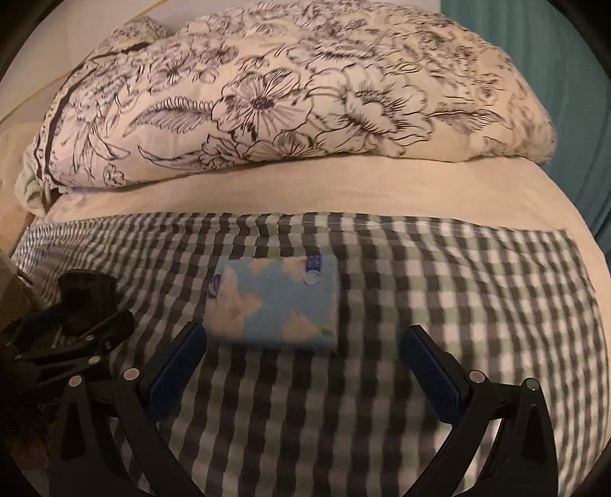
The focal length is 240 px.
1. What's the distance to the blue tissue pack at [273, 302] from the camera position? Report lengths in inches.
4.6
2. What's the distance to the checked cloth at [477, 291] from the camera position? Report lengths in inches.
4.6
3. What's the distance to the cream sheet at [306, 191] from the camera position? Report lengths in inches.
8.2
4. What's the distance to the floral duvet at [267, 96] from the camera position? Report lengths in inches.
7.7
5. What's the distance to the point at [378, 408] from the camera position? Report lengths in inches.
3.7
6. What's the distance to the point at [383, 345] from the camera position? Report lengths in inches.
4.4
